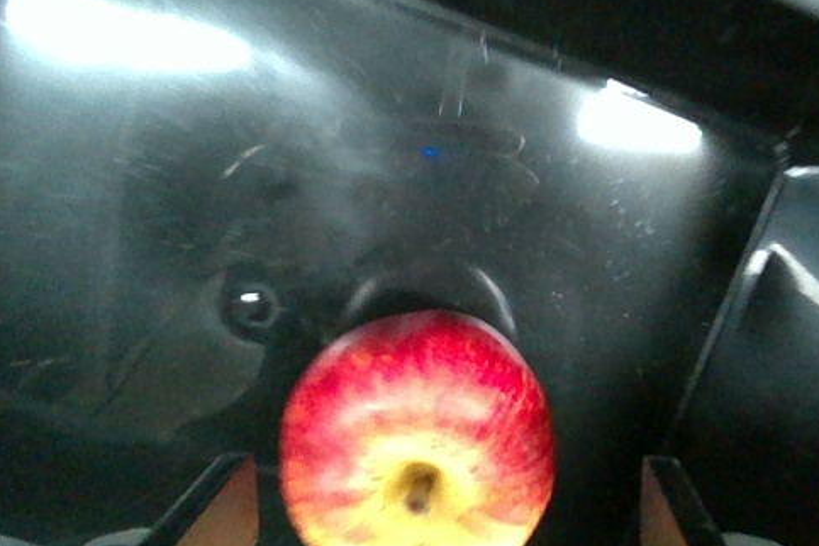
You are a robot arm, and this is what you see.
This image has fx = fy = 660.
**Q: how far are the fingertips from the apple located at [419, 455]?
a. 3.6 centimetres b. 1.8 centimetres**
b

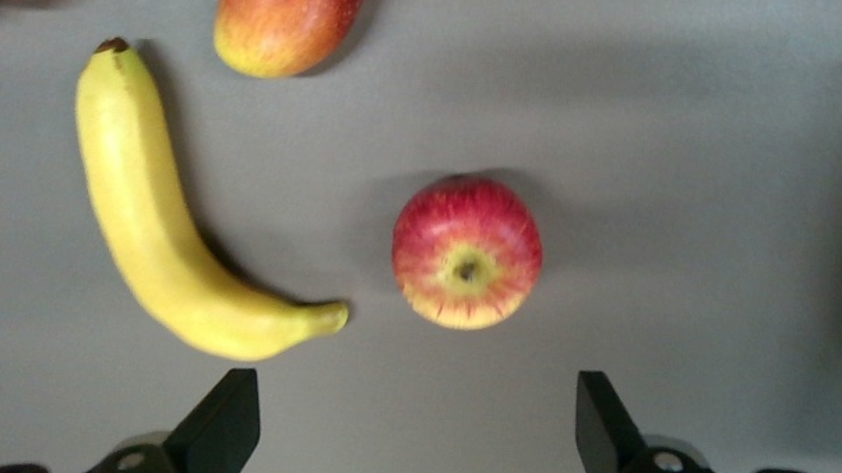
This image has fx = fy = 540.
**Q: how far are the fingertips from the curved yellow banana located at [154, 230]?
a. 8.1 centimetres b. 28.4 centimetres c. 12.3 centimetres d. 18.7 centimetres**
d

